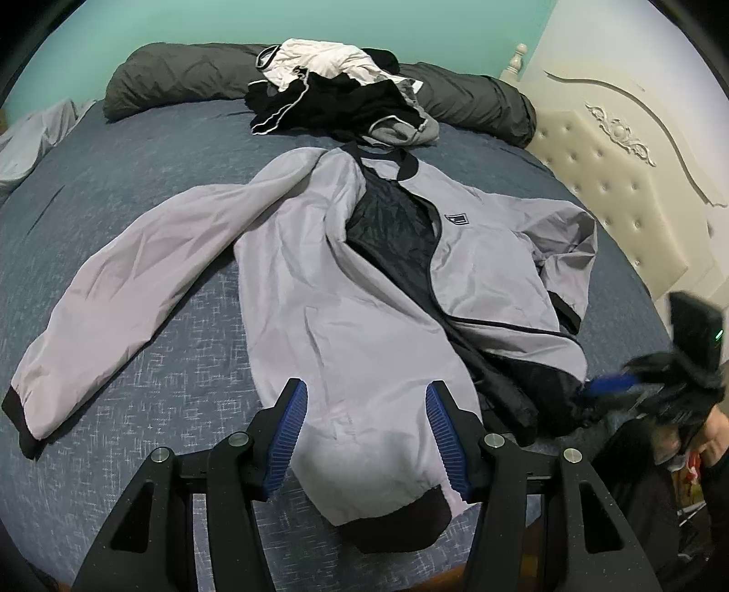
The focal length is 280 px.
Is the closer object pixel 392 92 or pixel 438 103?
pixel 392 92

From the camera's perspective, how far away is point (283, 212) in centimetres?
34.6

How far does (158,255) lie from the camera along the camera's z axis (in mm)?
238

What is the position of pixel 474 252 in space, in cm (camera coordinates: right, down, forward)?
(17.8, -9.2, 42.4)

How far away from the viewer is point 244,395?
22.9 centimetres

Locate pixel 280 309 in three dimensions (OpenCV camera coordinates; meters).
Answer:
(-0.080, 0.000, 0.257)

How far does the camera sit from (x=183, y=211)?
25.0cm

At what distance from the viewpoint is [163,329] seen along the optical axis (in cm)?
23.6

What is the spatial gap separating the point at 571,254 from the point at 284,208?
535 millimetres

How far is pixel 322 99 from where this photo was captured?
0.497 meters

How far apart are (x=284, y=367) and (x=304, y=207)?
23.1 centimetres

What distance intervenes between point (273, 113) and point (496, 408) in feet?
2.264

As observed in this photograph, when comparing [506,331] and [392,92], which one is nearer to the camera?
[506,331]

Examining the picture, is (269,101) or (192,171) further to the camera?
(269,101)

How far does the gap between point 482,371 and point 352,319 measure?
0.154 metres

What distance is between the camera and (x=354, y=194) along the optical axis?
1.244 feet

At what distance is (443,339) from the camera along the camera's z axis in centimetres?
28.7
